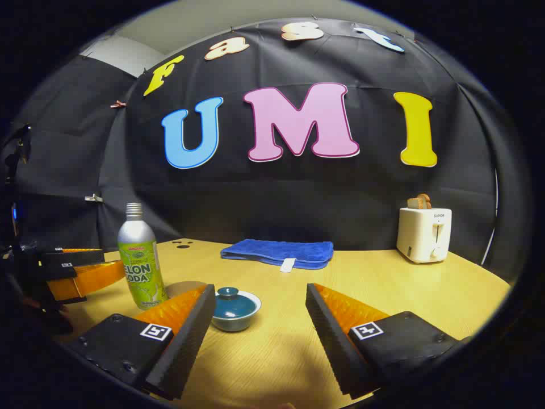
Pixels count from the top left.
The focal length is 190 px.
The camera sees the small teal lidded teacup at column 235, row 307 at a depth of 18.8 cm.
The camera sees point column 264, row 157 at a depth of 61.3 cm.
The camera sees point column 200, row 171 at a depth of 71.2 cm.
The camera sees point column 196, row 153 at a depth of 69.6 cm.
The camera sees point column 223, row 315 at a depth of 17.2 cm.
The camera sees point column 397, row 120 at a depth of 42.1 cm.
Between point column 135, row 99 and point column 405, row 176, the one lying at greater depth is point column 135, row 99.
